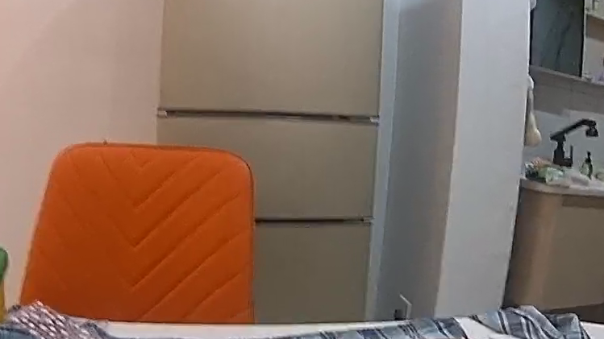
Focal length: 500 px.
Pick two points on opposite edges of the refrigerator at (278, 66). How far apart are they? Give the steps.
Real span ≈ 51.3 cm
Opposite edges: (161, 61), (380, 72)
Apparent span = √((380 − 161)² + (72 − 61)²) = 219 px
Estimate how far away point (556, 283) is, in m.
1.489
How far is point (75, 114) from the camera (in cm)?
147.8
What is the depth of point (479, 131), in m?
1.329
